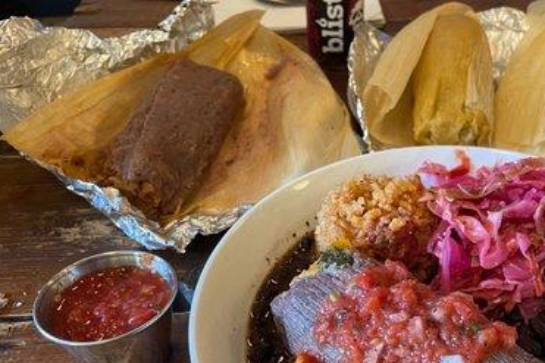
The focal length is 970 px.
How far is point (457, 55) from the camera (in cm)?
57.9
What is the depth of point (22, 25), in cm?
58.5
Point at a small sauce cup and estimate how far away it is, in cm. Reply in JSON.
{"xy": [122, 347], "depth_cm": 42.5}
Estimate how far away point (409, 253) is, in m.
0.459
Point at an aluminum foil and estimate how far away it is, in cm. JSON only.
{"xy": [504, 43], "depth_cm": 63.3}
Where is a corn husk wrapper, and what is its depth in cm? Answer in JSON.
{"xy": [251, 144], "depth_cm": 57.2}
